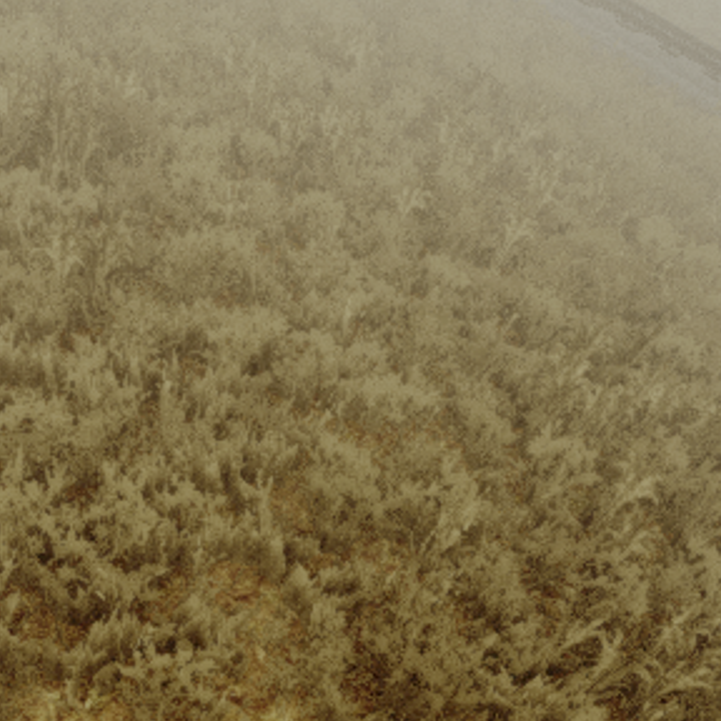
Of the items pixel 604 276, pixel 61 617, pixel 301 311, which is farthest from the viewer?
pixel 604 276

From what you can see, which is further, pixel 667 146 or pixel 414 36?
pixel 667 146

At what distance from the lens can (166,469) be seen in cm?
482

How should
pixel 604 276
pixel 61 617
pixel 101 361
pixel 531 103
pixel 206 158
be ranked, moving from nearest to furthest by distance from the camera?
pixel 61 617, pixel 101 361, pixel 206 158, pixel 604 276, pixel 531 103

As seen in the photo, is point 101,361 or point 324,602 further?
point 101,361

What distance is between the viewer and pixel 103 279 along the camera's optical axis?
5872 mm

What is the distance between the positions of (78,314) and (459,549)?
3147mm

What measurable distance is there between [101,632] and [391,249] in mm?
4808

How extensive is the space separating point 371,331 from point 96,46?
4.53 metres

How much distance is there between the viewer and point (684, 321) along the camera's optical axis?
9.14m

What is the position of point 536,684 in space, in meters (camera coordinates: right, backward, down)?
(1.01, -4.28, 1.85)

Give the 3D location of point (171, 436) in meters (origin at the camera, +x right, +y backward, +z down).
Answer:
(-1.20, -5.13, 0.51)

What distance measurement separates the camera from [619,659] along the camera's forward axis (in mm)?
4357

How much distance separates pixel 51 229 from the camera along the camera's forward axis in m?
6.37

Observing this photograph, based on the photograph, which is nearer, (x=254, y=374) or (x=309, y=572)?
(x=309, y=572)

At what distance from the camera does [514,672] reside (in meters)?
4.40

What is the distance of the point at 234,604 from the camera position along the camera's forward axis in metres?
4.47

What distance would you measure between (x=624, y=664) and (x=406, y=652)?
75.0 inches

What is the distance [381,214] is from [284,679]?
4902mm

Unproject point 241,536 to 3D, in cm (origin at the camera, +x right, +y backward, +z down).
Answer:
(-70, -462, 105)

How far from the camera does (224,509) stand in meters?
5.04

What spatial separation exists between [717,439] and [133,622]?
17.6 feet

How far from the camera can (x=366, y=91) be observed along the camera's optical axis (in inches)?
409
